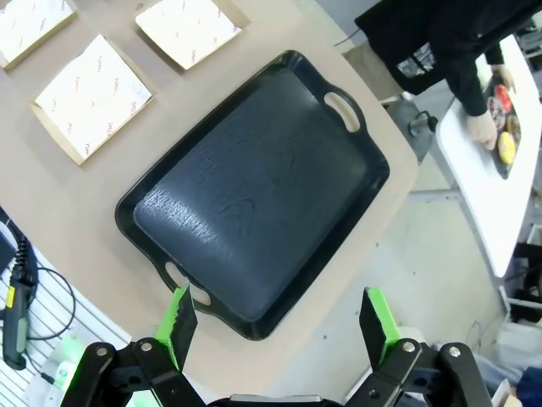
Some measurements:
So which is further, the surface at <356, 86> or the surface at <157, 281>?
surface at <356, 86>

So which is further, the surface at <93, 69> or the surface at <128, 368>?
surface at <93, 69>

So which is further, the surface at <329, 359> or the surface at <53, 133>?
surface at <329, 359>

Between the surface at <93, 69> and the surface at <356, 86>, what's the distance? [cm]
46

